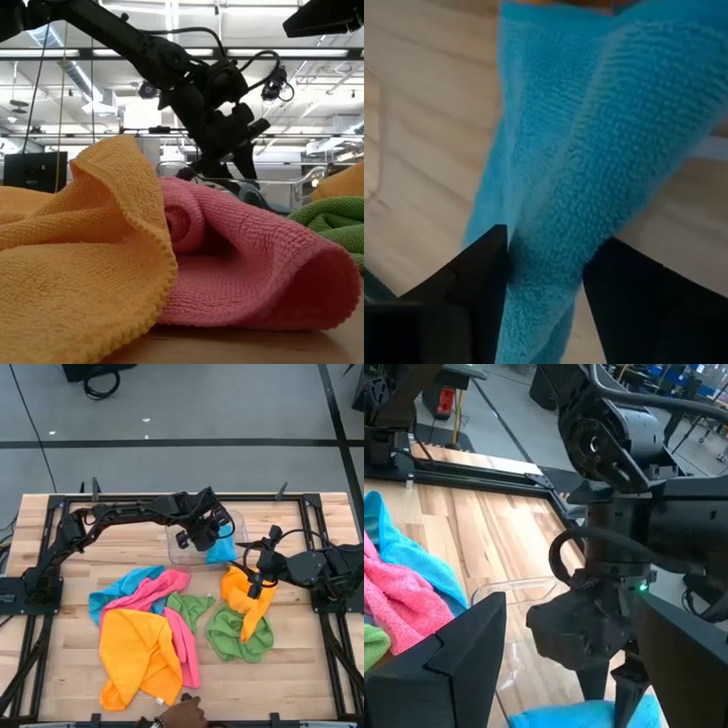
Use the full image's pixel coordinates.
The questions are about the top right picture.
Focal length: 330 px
(1) Tell me by how much the spot at [464, 170] is farther from the camera than the spot at [617, 286]. Roughly is fine.
Solution: 133mm
(2) Along the viewing direction, how far away is the blue microfiber towel at [600, 131]? Roughly is fine.
Solution: 84mm
(3) How far does the camera sit from the spot at [395, 86]? Roughly is fine.
Solution: 229mm
(4) When you look at this picture and think about how far things are from the camera, which would you say is nearer, the spot at [656, 254] or the spot at [397, 93]?
Solution: The spot at [656, 254]
(5) Tell me the distance from the viewpoint to the spot at [453, 190]. Roughly is fine.
Solution: 216mm
(6) Is the separation between the spot at [725, 274] and the camera under 200mm?
Solution: Yes
